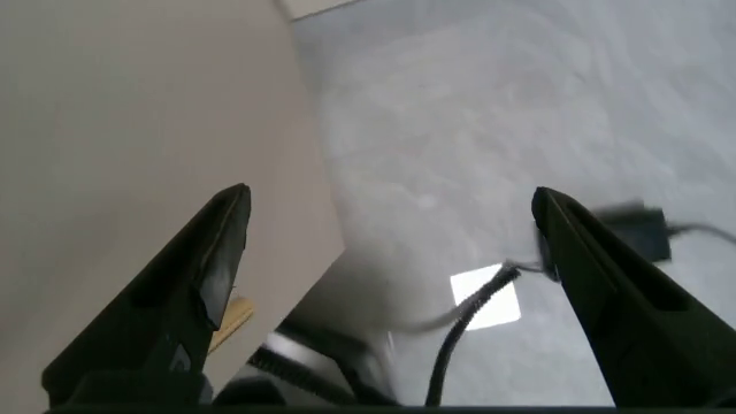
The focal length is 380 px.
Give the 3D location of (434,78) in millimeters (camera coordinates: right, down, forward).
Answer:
(131, -246, 725)

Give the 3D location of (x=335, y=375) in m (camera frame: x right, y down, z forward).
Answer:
(-0.044, 0.236, 0.520)

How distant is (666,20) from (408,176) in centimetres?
54.8

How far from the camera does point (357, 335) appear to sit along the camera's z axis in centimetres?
74.6

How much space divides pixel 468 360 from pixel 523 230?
273mm

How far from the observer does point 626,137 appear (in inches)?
27.10

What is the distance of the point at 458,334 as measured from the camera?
691 mm

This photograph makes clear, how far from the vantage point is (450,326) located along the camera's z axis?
72.5 centimetres

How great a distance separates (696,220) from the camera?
67.4 cm

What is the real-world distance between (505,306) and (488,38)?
1.684 feet

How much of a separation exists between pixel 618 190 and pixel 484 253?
269mm

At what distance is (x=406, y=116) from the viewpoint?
0.73 m

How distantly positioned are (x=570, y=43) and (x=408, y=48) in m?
0.30

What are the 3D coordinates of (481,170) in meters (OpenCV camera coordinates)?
(0.219, -0.067, 0.717)

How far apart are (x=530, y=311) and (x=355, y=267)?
1.127 feet

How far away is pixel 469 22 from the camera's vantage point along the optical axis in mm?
717

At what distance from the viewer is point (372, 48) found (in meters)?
0.74

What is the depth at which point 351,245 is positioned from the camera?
0.74m
